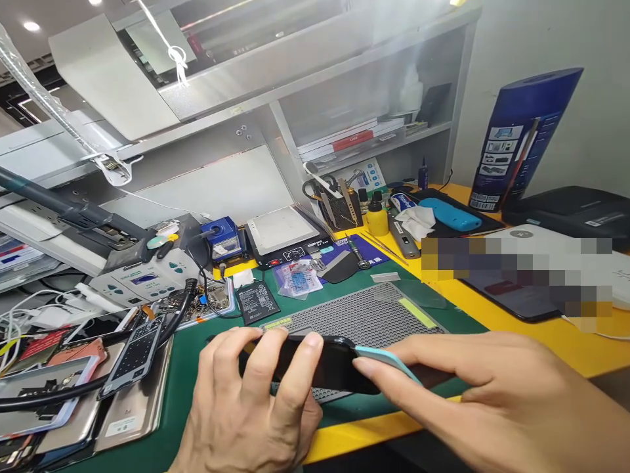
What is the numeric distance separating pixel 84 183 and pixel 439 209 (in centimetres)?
76.6

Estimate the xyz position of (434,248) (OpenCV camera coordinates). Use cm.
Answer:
(17.9, 2.5, 37.3)

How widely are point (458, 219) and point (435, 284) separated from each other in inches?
5.85

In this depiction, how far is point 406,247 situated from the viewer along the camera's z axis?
15.18 inches

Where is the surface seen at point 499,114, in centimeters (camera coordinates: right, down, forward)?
(23.5, -21.3, 33.1)

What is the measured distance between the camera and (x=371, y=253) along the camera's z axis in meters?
0.41

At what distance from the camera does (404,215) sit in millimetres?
435

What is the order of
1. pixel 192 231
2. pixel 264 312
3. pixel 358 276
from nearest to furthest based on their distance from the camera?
pixel 264 312 → pixel 358 276 → pixel 192 231

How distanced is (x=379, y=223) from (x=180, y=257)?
1.263ft

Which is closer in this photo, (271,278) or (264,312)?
(264,312)

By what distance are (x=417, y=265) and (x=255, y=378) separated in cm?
31.7

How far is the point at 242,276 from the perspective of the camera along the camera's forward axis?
0.43 m

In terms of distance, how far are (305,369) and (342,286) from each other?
0.23 meters

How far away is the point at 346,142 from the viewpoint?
389 mm

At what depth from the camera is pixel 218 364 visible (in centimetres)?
14.3

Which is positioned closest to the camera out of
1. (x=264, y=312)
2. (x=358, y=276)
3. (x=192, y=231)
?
(x=264, y=312)

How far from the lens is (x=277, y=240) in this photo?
1.390 feet

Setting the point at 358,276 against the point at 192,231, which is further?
the point at 192,231

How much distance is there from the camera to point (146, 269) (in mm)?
336

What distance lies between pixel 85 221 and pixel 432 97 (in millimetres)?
683

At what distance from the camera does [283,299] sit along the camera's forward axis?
0.35 metres

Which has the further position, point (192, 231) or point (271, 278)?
point (192, 231)

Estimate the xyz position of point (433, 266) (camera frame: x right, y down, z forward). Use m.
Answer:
(0.177, 0.060, 0.369)
